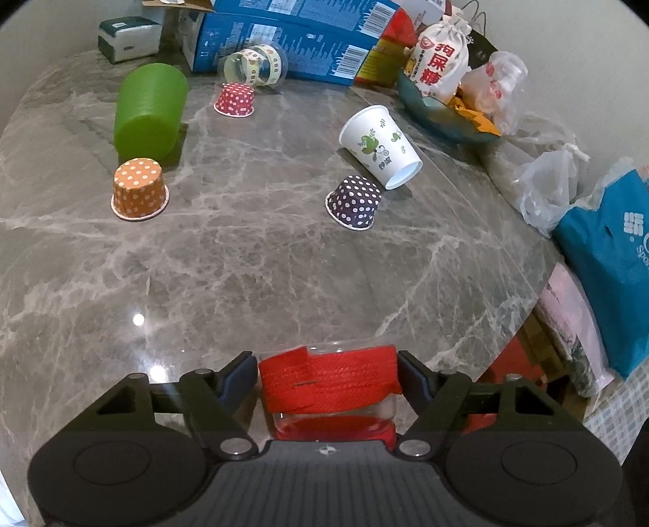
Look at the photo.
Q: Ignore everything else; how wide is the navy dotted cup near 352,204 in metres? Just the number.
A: 0.040
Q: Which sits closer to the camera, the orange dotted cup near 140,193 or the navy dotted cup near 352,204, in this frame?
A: orange dotted cup
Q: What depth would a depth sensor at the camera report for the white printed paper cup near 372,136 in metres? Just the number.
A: 0.282
